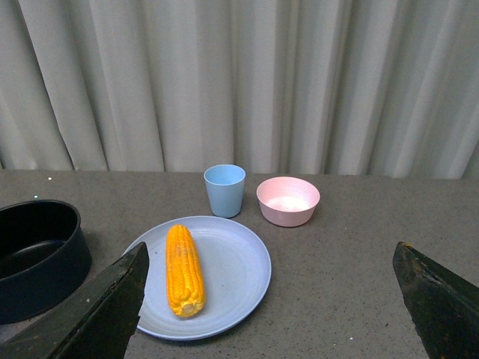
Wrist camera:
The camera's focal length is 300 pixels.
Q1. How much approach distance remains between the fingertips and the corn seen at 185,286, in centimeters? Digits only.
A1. 18.2

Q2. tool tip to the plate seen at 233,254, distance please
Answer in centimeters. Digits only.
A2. 39.3

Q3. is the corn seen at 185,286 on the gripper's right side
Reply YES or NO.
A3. NO

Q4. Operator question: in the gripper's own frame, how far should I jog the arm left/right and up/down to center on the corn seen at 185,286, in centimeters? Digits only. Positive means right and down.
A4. -7.7, 22.9

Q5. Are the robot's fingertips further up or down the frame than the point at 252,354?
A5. up

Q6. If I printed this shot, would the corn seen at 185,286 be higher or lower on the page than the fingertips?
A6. lower

